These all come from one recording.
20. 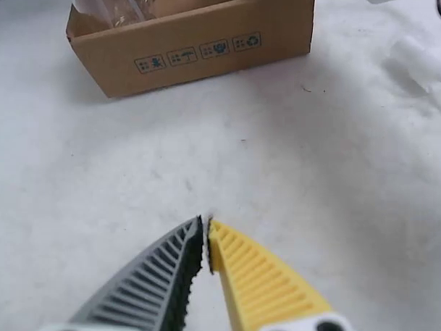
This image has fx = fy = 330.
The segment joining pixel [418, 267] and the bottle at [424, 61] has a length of 13.8 centimetres.
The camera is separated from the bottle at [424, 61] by 21.8 centimetres.
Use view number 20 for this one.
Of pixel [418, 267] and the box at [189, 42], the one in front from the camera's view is pixel [418, 267].
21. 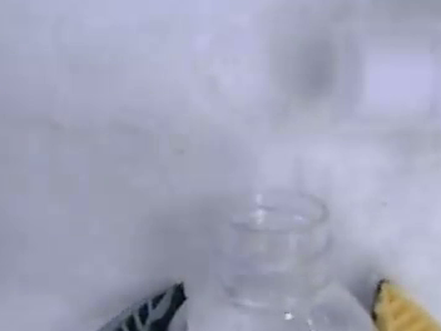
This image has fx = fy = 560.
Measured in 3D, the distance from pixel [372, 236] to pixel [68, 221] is 7.8 centimetres.
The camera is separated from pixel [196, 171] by 14.1 centimetres.
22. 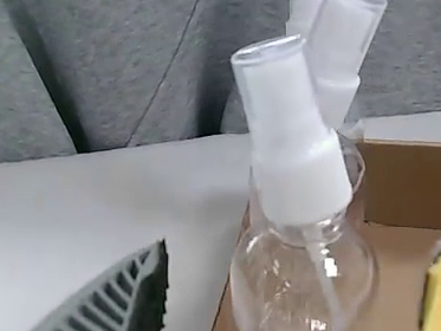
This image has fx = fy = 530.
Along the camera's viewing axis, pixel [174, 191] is 32.1 centimetres out.
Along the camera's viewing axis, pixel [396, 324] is 23.0 centimetres out.
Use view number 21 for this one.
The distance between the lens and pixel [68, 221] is 14.7 centimetres.
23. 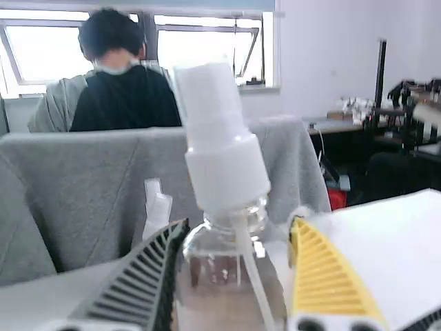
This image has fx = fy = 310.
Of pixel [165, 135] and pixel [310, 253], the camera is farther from pixel [165, 135].
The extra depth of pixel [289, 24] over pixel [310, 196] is 209.0 centimetres.
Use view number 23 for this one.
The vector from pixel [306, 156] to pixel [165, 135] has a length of 25.9 centimetres.
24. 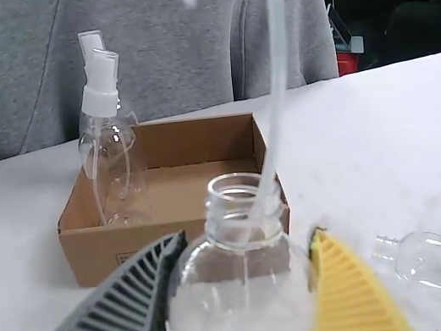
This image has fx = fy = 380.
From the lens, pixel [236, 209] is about 11.1 centimetres away.
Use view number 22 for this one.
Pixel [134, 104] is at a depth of 35.4 centimetres.
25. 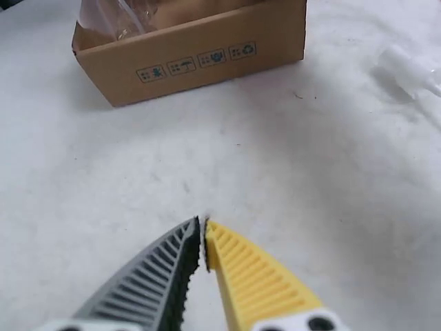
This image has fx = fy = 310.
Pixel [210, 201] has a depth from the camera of 21.4 centimetres.
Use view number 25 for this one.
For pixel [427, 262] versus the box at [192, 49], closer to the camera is pixel [427, 262].
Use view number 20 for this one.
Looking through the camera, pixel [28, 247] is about 23.1 centimetres away.
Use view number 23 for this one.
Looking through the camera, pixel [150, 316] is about 8.1 centimetres away.
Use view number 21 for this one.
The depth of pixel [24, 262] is 15.0 centimetres.
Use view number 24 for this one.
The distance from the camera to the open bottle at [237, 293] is 11.0 centimetres.
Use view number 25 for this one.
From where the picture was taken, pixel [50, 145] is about 28.1 centimetres away.
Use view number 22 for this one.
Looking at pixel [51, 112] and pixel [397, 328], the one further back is pixel [51, 112].
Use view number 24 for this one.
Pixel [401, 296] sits 26.6 centimetres from the camera.
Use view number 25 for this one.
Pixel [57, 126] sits 29.1 centimetres from the camera.
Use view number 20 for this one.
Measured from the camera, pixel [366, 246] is 17.4 centimetres away.
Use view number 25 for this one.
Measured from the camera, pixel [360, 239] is 17.6 centimetres away.
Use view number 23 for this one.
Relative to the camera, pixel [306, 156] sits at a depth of 56.6 centimetres.
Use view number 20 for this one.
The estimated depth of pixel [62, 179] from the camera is 25.7 centimetres.
